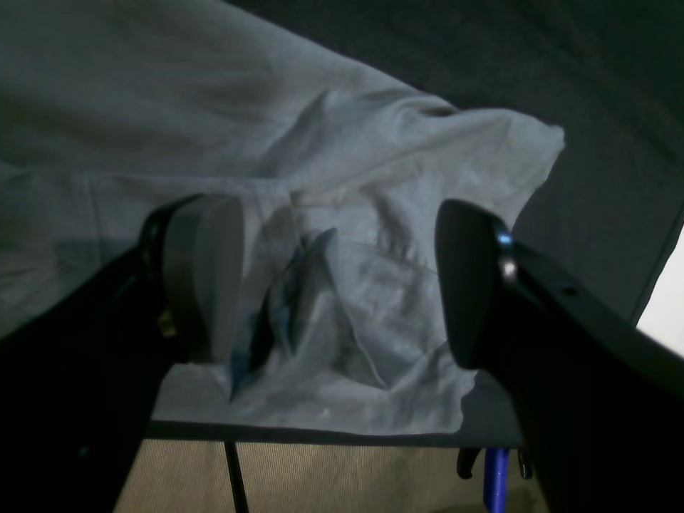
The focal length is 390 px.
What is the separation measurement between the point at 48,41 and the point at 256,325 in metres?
0.154

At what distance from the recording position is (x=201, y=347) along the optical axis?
83mm

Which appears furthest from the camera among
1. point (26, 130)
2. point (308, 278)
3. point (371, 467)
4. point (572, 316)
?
point (371, 467)

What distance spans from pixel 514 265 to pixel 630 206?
12.43 inches

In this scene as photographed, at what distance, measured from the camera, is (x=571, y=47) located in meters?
0.255

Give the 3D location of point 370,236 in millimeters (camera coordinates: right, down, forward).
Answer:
(17, -11, 228)

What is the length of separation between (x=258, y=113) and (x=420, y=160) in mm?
95

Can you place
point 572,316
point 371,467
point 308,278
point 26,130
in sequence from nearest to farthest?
point 572,316 < point 26,130 < point 308,278 < point 371,467

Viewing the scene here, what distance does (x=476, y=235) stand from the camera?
0.085 m

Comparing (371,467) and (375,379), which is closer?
(375,379)

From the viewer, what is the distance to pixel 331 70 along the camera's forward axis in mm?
196

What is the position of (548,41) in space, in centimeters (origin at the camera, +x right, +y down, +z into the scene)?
(12.9, -13.5, 24.6)

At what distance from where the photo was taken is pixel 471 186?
0.807 ft

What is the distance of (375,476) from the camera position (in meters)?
1.069

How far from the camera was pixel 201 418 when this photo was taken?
0.695 feet

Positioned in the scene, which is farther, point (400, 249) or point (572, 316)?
point (400, 249)

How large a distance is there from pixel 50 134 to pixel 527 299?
18.6cm

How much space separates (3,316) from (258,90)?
0.152 m

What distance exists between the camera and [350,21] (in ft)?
0.640

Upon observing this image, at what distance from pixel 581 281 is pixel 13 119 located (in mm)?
368

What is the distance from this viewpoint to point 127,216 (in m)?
0.176

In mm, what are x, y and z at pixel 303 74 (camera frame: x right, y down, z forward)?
(-19, -90, 192)

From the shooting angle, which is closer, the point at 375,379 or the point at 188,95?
the point at 188,95
